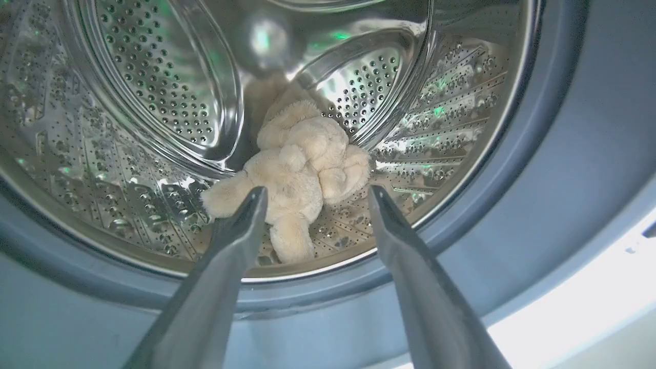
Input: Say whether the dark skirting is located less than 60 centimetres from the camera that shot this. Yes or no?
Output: This photo doesn't show any dark skirting.
Input: Any plush laundry in view? Yes or no?
Output: Yes
Input: Need depth of the surface at (381,328) from the camera.
Output: Around 17.9 centimetres
